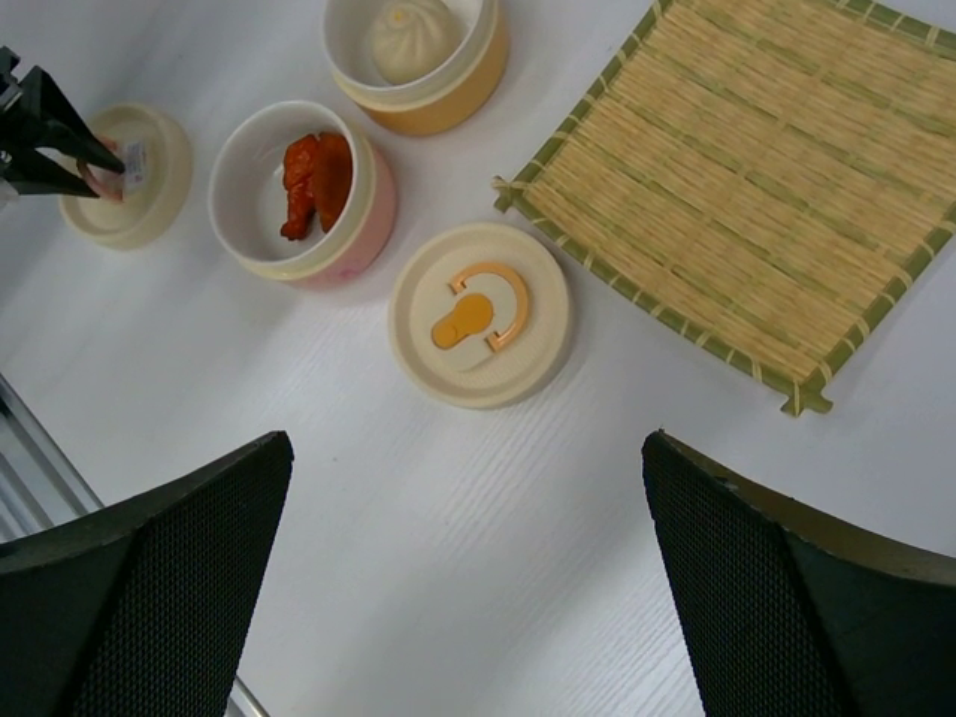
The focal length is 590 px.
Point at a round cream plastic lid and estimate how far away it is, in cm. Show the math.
Pixel: (480, 314)
Endpoints: (480, 224), (480, 408)
Span in pixels = 408 − 224 = 184 px
Physical span ≈ 11.4 cm
Depth = focal length × physical span / span in pixels = 590 × 11.4 / 184 = 36.6 cm
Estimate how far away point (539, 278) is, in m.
0.35
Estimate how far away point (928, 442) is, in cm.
29.7
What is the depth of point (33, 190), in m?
0.40
